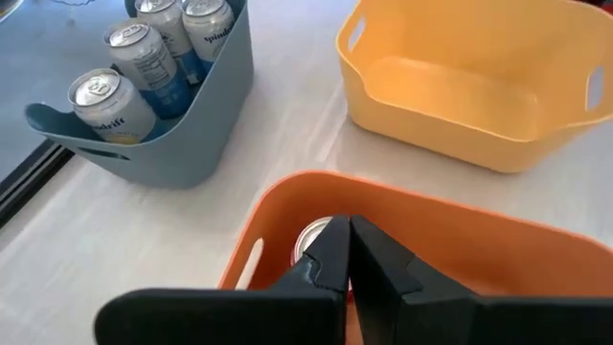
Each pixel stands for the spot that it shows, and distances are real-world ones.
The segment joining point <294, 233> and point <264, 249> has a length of 4.3 centimeters.
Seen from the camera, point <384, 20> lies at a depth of 43.6 centimeters.
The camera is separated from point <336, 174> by 25.0 centimeters.
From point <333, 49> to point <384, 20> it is 11.3 centimeters.
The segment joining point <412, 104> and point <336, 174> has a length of 25.8 centimeters.
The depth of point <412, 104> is 45.0 centimeters.
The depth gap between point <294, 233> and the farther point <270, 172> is 10.5 centimeters.
